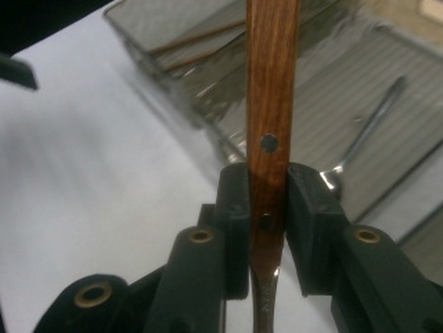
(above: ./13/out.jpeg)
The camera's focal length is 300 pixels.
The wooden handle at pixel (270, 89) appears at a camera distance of 3.1 inches.
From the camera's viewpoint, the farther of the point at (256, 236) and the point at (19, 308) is the point at (19, 308).
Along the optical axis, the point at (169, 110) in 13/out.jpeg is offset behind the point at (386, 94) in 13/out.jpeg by 2.0 inches.
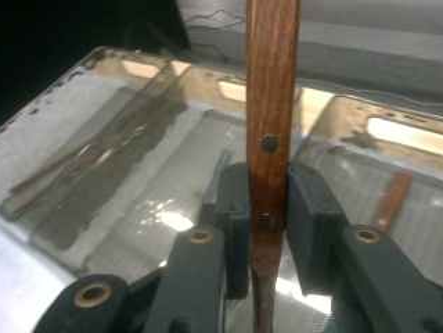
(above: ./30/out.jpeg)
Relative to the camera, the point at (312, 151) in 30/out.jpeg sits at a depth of 11.4 inches.
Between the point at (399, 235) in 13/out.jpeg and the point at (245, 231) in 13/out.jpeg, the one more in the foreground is the point at (245, 231) in 13/out.jpeg.
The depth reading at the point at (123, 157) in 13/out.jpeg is 13.0 inches.
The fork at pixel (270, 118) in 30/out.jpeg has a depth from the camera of 3.2 inches.
